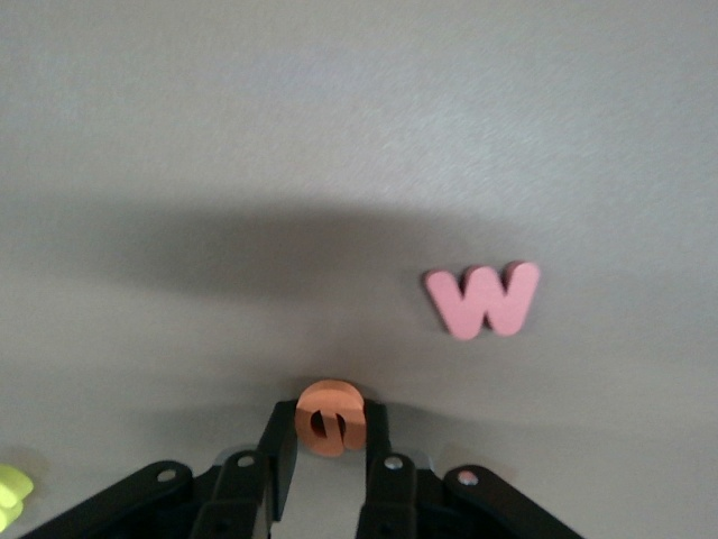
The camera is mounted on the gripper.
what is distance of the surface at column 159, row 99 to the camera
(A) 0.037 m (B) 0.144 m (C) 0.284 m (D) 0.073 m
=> B
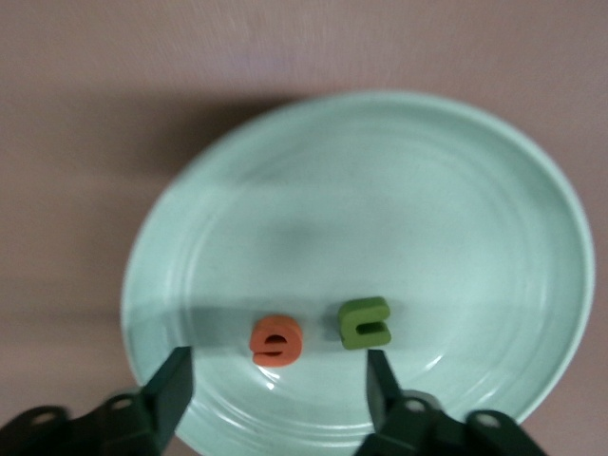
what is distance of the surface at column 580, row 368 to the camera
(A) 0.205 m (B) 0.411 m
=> A
